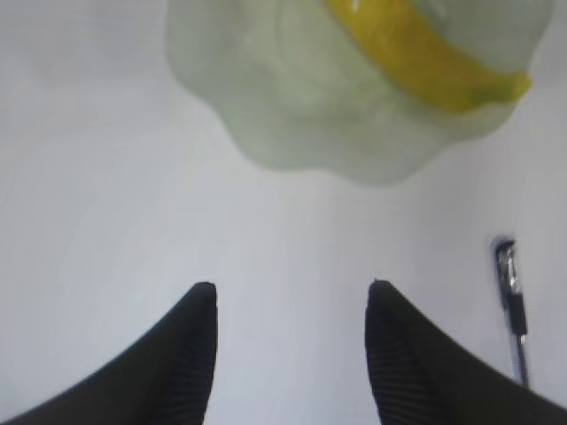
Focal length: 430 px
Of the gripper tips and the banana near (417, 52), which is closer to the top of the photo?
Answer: The banana near (417, 52).
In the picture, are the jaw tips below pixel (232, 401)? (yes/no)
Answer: No.
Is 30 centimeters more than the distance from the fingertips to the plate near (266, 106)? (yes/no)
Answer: Yes.
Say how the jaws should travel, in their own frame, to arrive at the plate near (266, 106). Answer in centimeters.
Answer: Left by 1.6 centimeters, up by 2.5 centimeters, forward by 19.5 centimeters.
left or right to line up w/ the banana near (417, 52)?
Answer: Right.
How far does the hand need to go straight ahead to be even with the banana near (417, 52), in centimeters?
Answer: 16.5 centimeters.
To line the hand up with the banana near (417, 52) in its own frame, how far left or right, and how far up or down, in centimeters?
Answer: Right by 7.4 centimeters, up by 6.0 centimeters.
